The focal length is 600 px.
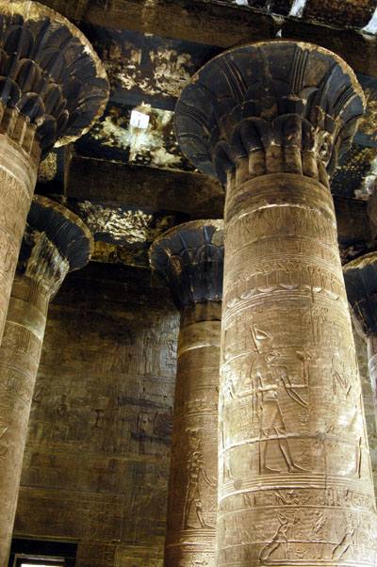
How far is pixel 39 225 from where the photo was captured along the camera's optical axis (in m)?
7.86

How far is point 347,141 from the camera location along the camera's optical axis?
6211 mm

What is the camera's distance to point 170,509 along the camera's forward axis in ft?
23.4

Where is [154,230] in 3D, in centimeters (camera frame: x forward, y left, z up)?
(888, 51, 79)

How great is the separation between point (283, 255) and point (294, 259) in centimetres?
9

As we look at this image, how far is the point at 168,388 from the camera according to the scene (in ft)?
32.2

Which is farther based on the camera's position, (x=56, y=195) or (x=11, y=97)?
(x=56, y=195)

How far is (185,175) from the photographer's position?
883 centimetres

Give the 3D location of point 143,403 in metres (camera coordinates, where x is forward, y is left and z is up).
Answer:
(9.59, 0.72, -1.93)

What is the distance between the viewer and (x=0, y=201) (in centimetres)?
455

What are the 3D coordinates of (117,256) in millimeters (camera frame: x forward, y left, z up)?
(10312, 1227, 463)

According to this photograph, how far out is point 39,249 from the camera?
7.87 m

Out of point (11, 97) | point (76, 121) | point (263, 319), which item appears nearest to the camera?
point (263, 319)

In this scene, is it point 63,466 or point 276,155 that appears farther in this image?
point 63,466

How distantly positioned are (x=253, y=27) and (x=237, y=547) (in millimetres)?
5322

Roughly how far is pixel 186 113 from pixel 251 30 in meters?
1.26

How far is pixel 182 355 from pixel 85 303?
2708 millimetres

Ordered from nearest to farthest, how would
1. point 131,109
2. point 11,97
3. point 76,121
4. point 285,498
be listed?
1. point 285,498
2. point 11,97
3. point 76,121
4. point 131,109

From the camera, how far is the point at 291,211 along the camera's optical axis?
4645 mm

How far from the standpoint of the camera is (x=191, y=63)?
6.44 meters

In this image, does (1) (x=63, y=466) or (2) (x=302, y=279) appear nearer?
(2) (x=302, y=279)

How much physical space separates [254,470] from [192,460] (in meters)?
3.75

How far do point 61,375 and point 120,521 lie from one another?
7.79 feet
